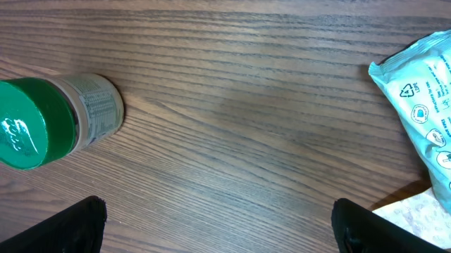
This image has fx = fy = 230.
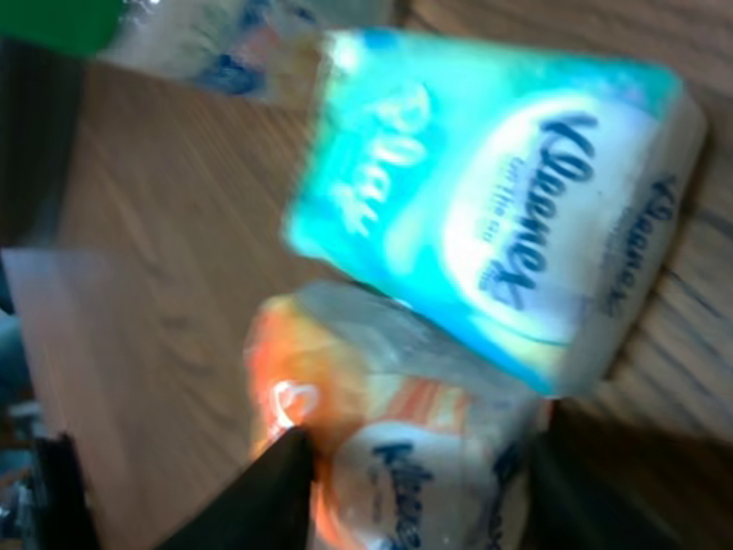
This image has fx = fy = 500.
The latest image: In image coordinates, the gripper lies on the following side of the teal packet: left.
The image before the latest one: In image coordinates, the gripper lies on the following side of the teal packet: left.
